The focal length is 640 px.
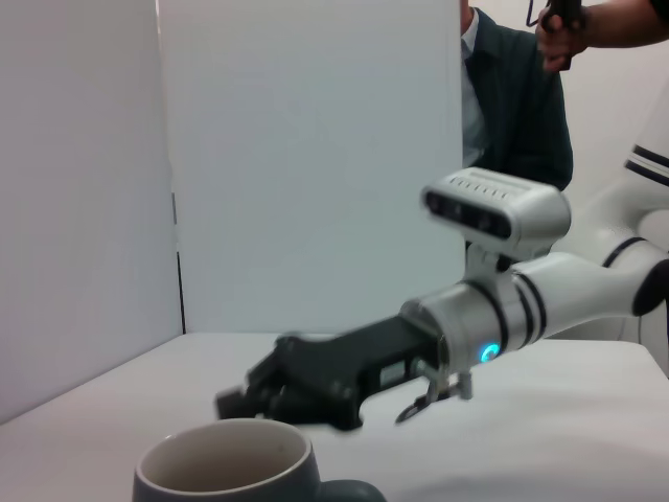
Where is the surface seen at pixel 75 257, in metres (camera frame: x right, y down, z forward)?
(-0.265, 0.004, 0.676)

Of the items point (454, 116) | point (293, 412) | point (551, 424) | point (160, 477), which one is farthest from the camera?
point (454, 116)

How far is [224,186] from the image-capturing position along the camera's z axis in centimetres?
83.9

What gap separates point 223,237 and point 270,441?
55.4cm

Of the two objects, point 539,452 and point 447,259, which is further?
point 447,259

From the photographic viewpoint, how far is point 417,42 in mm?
761

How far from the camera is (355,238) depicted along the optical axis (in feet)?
2.667

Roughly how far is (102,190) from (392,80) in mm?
363

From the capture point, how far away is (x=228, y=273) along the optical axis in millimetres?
856

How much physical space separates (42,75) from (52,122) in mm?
46

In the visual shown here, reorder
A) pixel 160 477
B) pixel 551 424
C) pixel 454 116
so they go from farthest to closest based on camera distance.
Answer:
pixel 454 116 → pixel 551 424 → pixel 160 477

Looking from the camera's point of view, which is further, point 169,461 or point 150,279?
point 150,279

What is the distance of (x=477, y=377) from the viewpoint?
64.1cm

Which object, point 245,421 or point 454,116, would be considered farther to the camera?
point 454,116

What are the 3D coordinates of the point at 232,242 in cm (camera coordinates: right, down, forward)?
(-12.7, -1.6, 84.8)

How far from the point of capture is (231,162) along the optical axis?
832 millimetres

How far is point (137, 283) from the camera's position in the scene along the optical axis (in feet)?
2.551

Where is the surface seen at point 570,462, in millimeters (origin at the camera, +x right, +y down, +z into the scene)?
(171, 148, 454)

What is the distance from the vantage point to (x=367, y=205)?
31.62 inches

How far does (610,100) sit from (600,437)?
1.553 m

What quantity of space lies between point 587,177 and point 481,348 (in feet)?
5.305

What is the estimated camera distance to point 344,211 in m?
0.811

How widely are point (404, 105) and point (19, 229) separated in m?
0.448
